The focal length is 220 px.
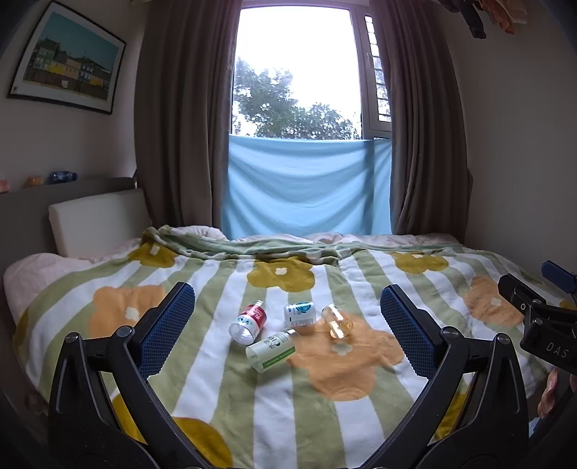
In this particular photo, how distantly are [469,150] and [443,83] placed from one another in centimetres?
41.5

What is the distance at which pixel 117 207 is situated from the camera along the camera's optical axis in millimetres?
876

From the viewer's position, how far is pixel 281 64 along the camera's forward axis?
1090mm

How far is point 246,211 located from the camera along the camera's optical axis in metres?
1.280

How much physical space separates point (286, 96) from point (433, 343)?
4.453ft

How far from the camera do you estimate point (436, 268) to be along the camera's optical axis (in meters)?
0.734

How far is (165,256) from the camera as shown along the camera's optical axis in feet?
2.721

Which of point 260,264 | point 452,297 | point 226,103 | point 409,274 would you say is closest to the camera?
point 452,297

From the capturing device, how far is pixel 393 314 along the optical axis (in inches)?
3.75

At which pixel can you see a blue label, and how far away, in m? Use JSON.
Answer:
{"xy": [300, 313], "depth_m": 0.541}

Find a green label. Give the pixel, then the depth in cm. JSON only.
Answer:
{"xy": [272, 351], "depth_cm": 39.2}

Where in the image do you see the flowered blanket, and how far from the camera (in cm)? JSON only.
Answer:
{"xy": [281, 397], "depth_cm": 32.5}

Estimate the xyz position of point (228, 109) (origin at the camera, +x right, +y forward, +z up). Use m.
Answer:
(-0.311, 1.053, 0.625)

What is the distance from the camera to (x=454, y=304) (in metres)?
0.529

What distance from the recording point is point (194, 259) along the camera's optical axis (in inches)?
34.36

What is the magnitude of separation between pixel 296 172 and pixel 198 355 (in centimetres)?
106.7

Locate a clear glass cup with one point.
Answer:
(336, 321)

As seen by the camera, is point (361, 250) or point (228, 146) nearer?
point (361, 250)

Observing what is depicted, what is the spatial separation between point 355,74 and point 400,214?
2.937 feet

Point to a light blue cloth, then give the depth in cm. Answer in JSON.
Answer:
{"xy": [307, 188], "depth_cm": 128.9}

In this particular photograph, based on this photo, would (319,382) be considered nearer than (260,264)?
Yes

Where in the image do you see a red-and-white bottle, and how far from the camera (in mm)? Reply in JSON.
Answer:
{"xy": [249, 323], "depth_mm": 488}

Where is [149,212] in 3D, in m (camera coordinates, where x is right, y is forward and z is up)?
(-0.768, 1.085, 0.073)
